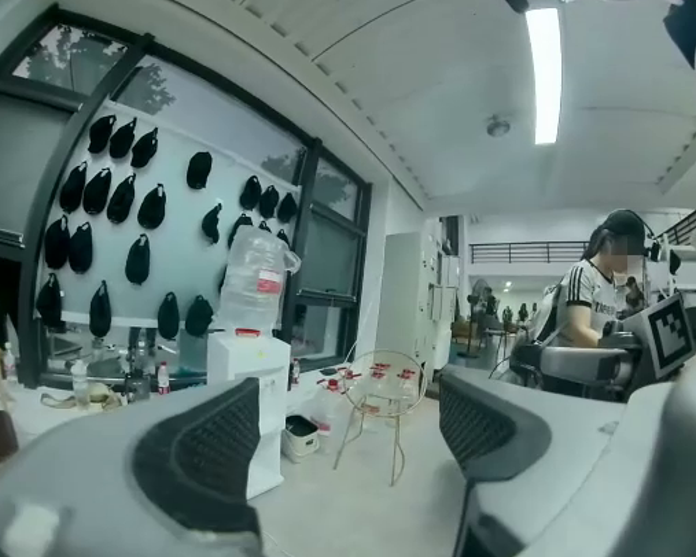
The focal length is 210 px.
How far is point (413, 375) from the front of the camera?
1744 mm

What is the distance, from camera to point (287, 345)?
93.0cm

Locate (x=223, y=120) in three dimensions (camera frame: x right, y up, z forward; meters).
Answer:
(-0.938, 1.194, 1.201)

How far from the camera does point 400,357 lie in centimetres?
192.6

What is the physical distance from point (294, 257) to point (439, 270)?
2277mm

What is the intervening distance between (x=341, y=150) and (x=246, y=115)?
1011 mm

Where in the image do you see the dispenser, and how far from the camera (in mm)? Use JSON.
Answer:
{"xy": [268, 410], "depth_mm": 853}

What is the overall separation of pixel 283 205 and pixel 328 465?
6.430 feet

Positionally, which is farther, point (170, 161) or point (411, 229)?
point (411, 229)

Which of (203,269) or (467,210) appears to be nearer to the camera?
(203,269)

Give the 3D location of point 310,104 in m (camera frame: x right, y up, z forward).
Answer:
(-0.314, 1.466, 1.442)

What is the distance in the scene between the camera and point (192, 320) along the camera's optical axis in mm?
1114

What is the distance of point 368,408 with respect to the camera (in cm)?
150.0

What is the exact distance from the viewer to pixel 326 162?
2.066m

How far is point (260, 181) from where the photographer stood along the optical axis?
149.3cm

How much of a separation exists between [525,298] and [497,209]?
388.0cm

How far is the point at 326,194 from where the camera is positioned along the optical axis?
208.5 cm
